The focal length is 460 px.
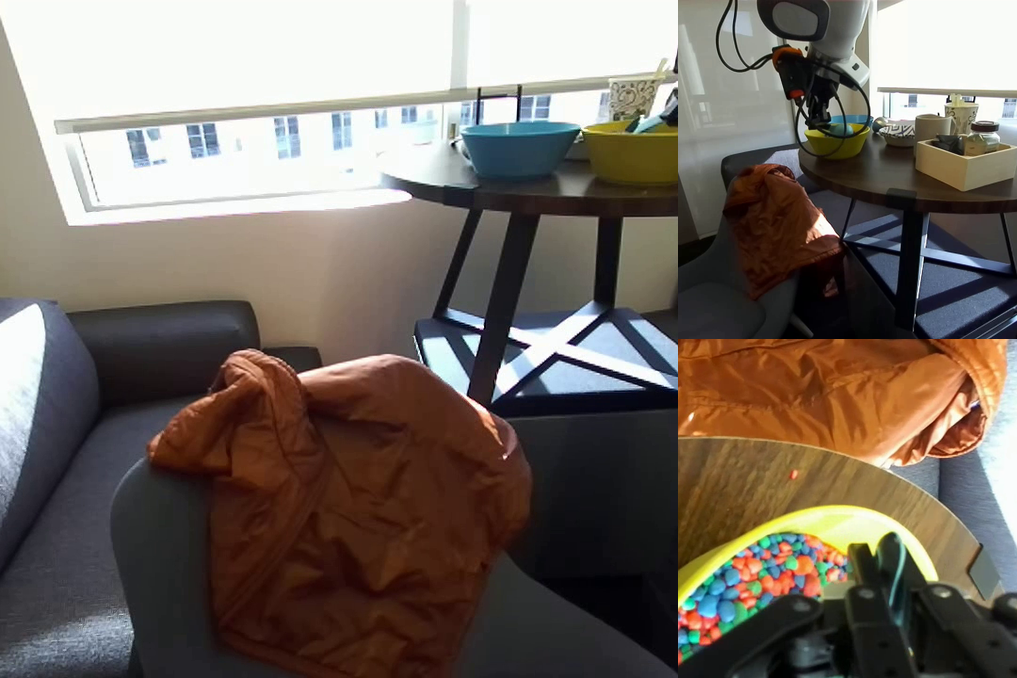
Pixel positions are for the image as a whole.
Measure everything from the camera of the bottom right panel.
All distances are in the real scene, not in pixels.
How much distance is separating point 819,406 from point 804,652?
56.8 cm

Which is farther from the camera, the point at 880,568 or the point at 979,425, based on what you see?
the point at 979,425

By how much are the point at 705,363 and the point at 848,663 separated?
0.72 meters

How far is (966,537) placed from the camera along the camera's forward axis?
1.183ft

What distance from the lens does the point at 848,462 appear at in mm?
259

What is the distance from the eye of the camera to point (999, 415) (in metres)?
1.45

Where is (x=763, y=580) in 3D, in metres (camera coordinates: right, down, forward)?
(-0.035, 0.030, 0.188)

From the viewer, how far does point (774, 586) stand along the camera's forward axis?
0.19 metres

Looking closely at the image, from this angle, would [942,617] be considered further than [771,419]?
No

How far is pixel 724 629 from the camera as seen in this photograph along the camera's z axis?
0.569 feet

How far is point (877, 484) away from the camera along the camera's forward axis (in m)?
0.28

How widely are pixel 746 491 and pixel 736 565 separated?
0.05 meters

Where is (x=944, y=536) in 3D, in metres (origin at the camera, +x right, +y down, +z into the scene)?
(0.069, 0.020, 0.339)

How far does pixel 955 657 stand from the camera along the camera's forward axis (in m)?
0.10

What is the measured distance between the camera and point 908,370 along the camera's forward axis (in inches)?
27.04

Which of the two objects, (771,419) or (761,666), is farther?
(771,419)

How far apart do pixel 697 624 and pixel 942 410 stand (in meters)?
0.67
